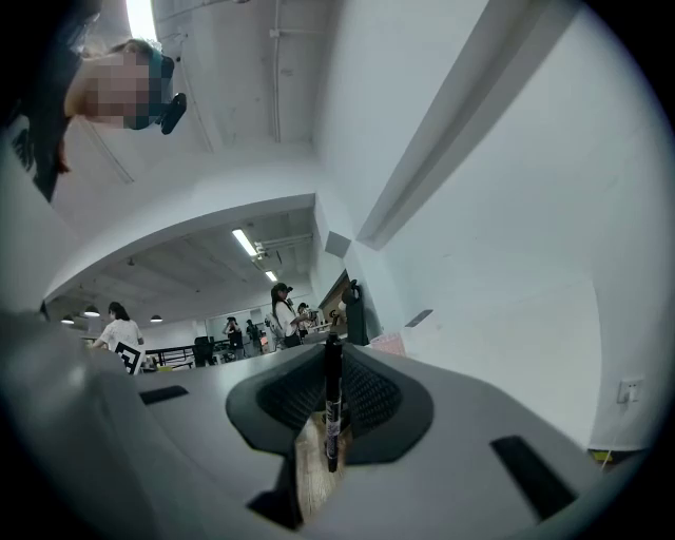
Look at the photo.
Operator: How far does point (439, 328) lie from the point of view of this shot? (in m)
Robot: 0.57
Operator: Checking: how far is point (334, 217) from my camera right now? (in m)
Robot: 1.36
Operator: Tell me the distance between the camera and point (306, 296). (in m)
Robot: 5.06
Operator: Which is further into the scene, point (204, 362) or point (390, 292)?
Robot: point (204, 362)
Operator: Along the viewing direction, how far away is point (316, 209)? (in m)
Robot: 1.60
Operator: What's the distance between point (278, 224) and point (204, 362)? (in m)
Robot: 3.56
Operator: Between point (390, 292) and point (316, 209), what's the distance? (in m)
Robot: 1.10
Operator: Say the depth of point (278, 224). (in m)
Robot: 3.42
